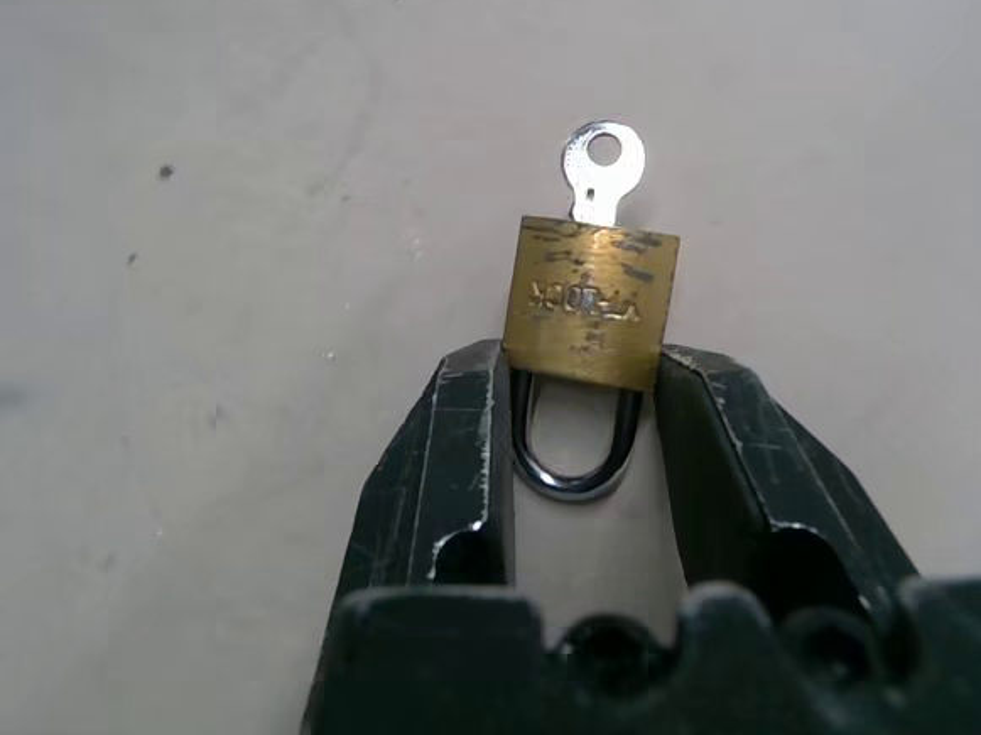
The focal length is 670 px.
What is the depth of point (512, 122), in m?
0.127
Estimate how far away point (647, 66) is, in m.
0.132
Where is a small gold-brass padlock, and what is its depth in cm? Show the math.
Pixel: (591, 286)
Endpoints: (510, 290), (665, 314)
Apparent size = sqrt((665 - 510)^2 + (314 - 290)^2) = 157 px
Actual size: about 2.4 cm
Depth = focal length * actual size / apparent size = 670 * 2.4 / 157 = 10.2 cm
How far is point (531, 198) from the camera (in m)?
0.122
